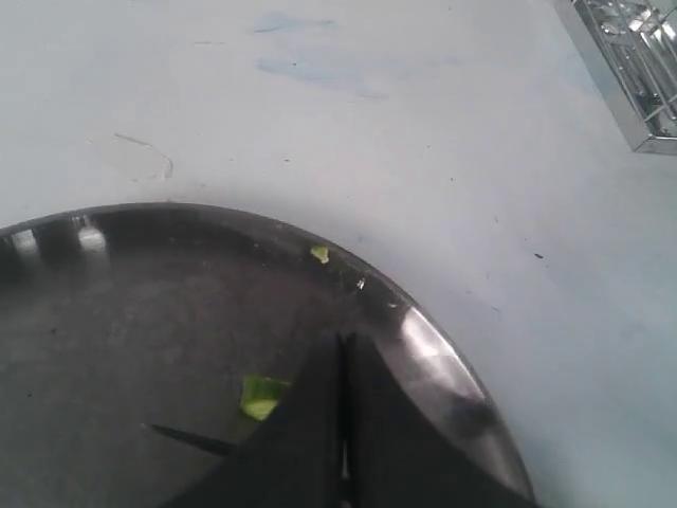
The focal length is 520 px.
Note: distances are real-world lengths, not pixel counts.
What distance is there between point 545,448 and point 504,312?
0.062m

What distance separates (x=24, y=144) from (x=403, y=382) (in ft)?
0.661

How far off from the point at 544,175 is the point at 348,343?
249 mm

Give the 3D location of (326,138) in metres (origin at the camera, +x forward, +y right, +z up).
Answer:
(0.287, -0.006, 0.051)

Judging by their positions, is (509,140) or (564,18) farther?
(564,18)

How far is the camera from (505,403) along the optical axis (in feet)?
0.750

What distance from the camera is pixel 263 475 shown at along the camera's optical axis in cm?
6.5

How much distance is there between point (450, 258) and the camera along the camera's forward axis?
0.264 meters

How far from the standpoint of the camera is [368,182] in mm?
277

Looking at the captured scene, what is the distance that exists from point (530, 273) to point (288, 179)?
0.135 metres

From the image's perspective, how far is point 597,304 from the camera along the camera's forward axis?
27.4 centimetres

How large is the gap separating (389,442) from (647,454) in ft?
0.721

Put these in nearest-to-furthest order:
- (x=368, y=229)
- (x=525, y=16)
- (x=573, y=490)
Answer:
(x=573, y=490), (x=368, y=229), (x=525, y=16)

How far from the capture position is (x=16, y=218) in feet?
0.728

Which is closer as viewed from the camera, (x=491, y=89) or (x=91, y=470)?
(x=91, y=470)

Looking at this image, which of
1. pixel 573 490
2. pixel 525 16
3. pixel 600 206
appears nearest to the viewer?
pixel 573 490

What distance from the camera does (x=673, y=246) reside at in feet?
1.030

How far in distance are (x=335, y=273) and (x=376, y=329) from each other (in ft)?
0.098

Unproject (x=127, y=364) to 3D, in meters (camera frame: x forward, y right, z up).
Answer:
(0.195, -0.078, -0.050)

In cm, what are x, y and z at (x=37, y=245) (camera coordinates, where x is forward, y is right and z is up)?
(19.6, -11.1, -0.5)

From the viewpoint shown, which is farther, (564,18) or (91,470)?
(564,18)

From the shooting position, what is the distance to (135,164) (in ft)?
0.815

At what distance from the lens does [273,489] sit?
6.2cm
